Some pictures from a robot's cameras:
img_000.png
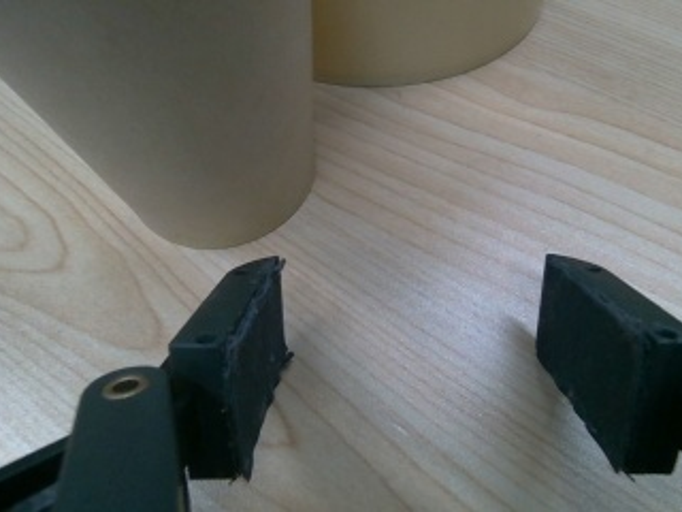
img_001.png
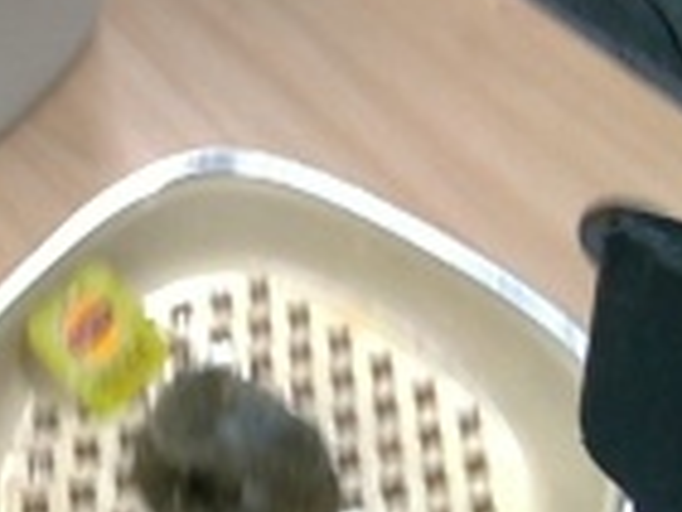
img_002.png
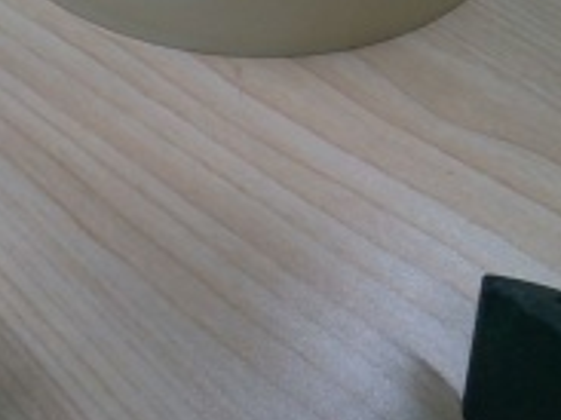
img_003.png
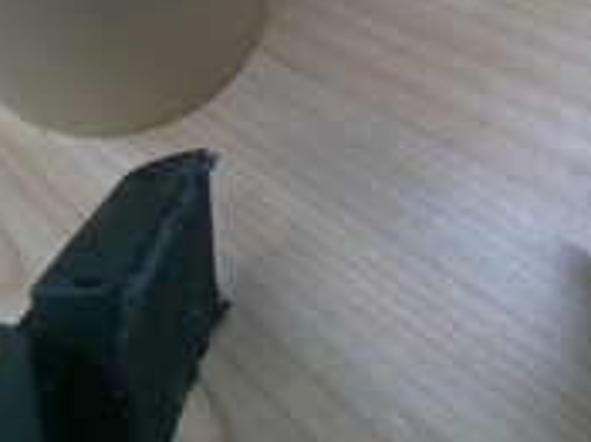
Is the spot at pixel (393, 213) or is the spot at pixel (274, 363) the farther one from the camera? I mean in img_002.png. spot at pixel (393, 213)
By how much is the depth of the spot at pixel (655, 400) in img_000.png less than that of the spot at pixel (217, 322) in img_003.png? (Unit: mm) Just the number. 48
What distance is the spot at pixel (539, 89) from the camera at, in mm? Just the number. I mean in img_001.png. 509
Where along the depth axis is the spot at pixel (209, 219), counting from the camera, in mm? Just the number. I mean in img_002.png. 121
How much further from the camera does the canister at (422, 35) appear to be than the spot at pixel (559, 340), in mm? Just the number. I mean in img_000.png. 56
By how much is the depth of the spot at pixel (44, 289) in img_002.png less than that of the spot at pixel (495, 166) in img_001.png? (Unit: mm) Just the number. 366
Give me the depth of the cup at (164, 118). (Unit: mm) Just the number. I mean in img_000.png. 84
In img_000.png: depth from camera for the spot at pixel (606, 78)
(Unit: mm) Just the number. 151
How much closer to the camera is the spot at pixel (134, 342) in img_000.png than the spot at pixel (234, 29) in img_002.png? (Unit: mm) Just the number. 25
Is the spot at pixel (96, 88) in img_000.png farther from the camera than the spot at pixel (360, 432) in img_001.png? no
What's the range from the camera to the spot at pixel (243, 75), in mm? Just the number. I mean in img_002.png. 141
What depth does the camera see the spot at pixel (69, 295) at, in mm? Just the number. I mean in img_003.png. 64
